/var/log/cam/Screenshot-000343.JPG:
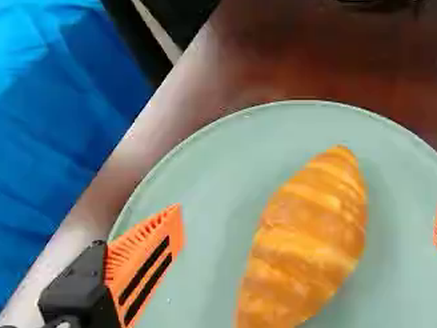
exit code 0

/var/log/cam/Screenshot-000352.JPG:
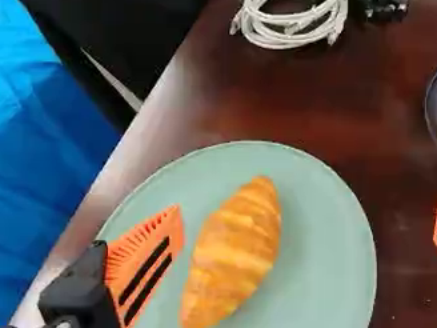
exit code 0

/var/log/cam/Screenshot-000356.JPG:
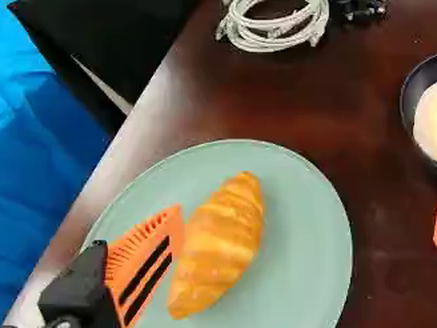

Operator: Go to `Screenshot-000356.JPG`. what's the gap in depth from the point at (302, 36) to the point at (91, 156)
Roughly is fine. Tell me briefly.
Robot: The point at (91, 156) is 659 mm farther back.
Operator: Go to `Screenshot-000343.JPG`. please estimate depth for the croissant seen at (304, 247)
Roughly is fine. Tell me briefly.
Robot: I'd estimate 179 mm.
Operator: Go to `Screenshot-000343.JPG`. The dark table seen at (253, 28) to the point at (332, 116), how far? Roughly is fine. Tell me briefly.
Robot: 172 mm
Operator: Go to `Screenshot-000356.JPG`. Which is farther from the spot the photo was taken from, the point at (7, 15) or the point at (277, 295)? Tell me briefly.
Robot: The point at (7, 15) is the more distant one.
